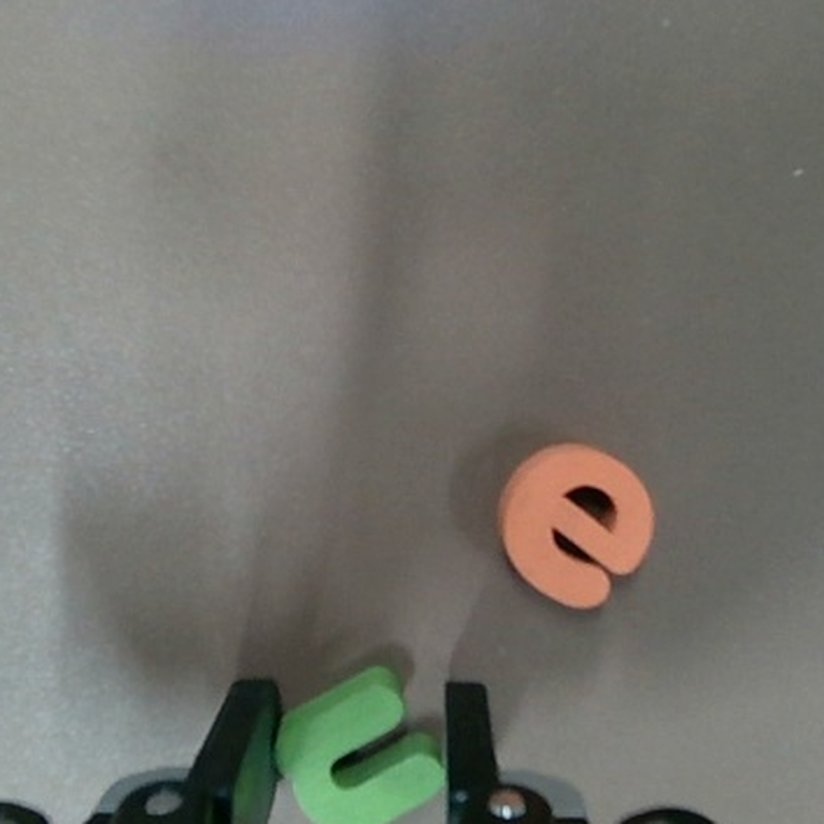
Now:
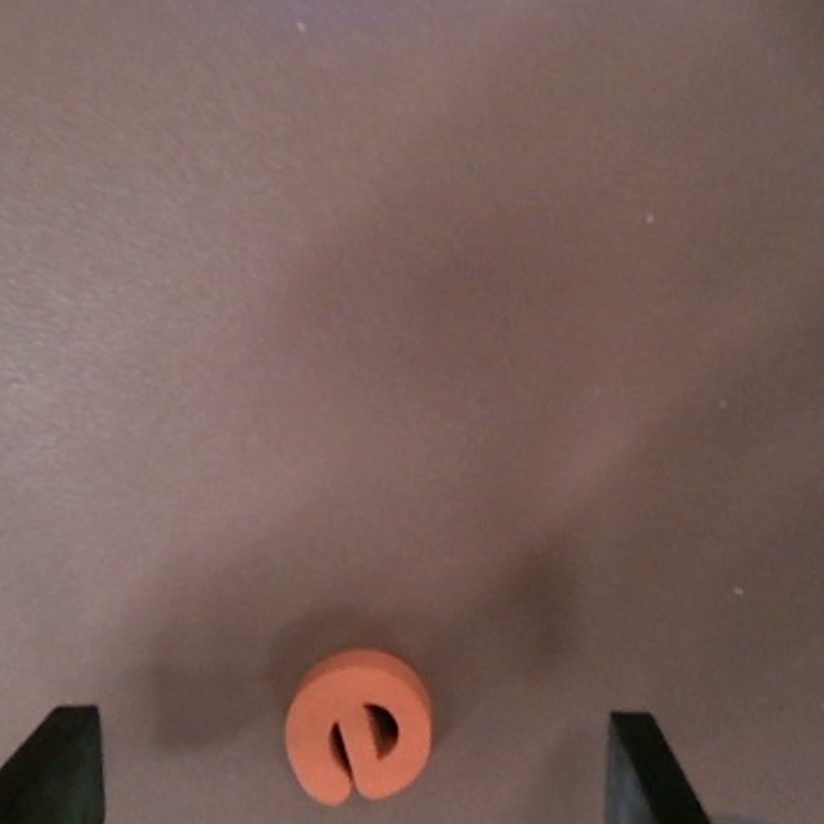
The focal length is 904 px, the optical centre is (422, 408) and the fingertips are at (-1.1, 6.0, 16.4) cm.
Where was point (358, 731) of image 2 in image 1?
[576, 521]
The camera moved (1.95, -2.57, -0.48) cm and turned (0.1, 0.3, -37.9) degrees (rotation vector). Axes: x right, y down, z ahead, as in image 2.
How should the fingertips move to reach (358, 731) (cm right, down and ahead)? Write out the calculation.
Match in image 1: (576, 521)
Lens distortion: small
Without the rotation = (576, 521) rotated by (-0.1, -0.3, 37.9) degrees = (469, 592)
Disparity in y = 592 - 731 = -139 px
Pixels from centre = 592 - 408 = 184 px
Depth = (focal length × move down - pixels from centre × move ahead) / disparity = (904 × (-2.57) - 184 × (-0.48)) / (-139) = (-2323.28 - (-88.32)) / (-139) = -2234.96 / (-139) = 16.1 cm
Right of the camera = (x - centre x) × depth / focal length = (358 - 422) × 16.1 / 904 = -1.1 cm
Down from the camera = (y - centre y) × depth / focal length = (731 - 408) × 16.1 / 904 = 5.8 cm
Offset = (right, down, depth) - fingertips = (-1.1, 5.8, 16.1) - (-1.1, 6.0, 16.4) = (0.0, -0.2, -0.3) cm
If I closed now, would that point be between the fingertips? yes
